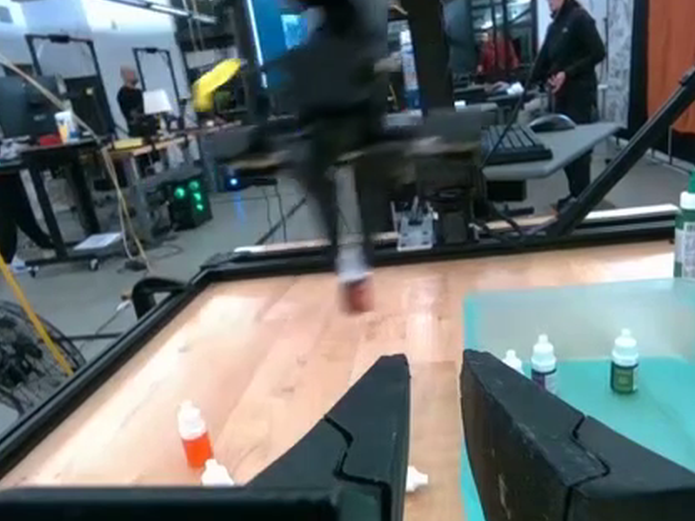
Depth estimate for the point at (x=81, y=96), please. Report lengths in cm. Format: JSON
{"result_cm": 381.1}

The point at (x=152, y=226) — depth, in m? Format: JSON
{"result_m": 4.582}

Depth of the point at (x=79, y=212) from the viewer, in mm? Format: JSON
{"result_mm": 4388}

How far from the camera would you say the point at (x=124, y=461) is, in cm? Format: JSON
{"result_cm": 41.7}

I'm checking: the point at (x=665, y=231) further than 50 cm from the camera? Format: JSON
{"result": true}

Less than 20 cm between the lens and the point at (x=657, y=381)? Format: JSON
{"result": false}

